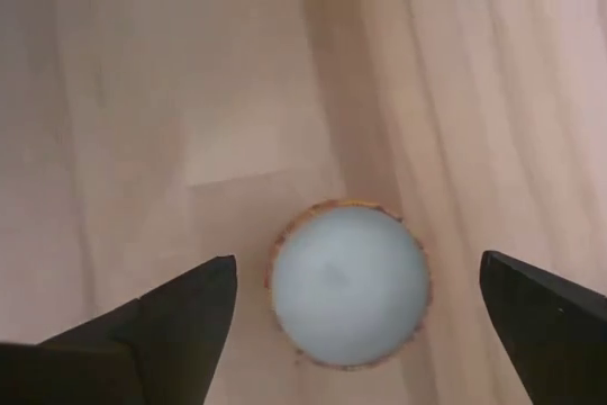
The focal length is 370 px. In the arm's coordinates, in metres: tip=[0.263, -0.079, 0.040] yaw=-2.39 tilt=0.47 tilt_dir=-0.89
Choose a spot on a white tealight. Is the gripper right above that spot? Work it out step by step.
White tealight: at (351, 280)
Spot straight below the gripper: (354, 264)
Gap right in the image ≈ -0.001 m
Gap up in the image ≈ -0.006 m
Image right, in the arm's axes = (cos(yaw), sin(yaw)) = (cos(-2.39), sin(-2.39)) = (-0.731, -0.683)
Image up, in the arm's axes = (-sin(yaw), cos(yaw)) = (0.683, -0.731)
Move = gap right · image right + gap up · image up = -0.001 · (-0.731, -0.683) + (-0.006) · (0.683, -0.731) = (-0.003, 0.005) m
New position = tip + move = (0.263, -0.079) + (-0.003, 0.005) = (0.260, -0.074) m
Length of the move = √((-0.003)² + 0.005²) = 0.006 m
Lined up (within 0.02 m)? 0.006 < 0.02, so yes
